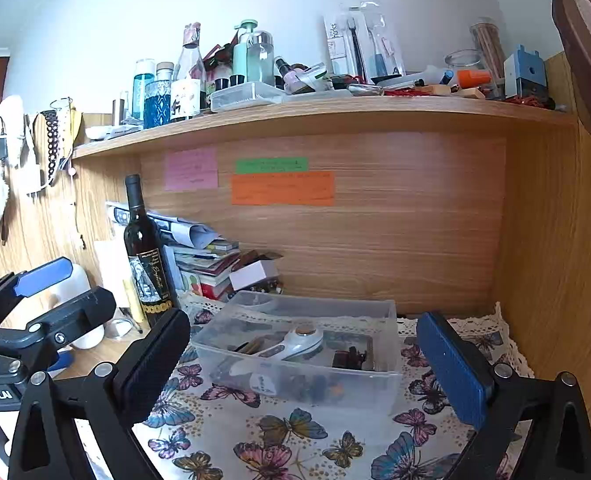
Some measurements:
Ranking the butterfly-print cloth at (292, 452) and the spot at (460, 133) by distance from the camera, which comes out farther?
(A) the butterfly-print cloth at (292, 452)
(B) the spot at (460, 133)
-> B
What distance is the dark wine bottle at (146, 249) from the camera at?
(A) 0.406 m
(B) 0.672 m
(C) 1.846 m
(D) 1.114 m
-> A
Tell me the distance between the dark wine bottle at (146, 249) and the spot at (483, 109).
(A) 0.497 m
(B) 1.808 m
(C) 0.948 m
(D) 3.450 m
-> A
